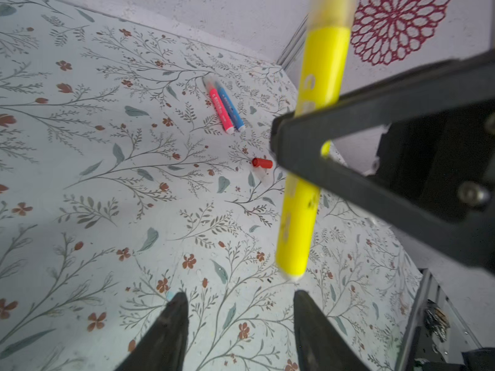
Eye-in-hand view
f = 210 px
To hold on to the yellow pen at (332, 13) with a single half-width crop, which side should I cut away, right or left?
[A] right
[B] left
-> B
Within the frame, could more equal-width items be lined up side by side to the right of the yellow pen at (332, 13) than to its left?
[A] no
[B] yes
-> A
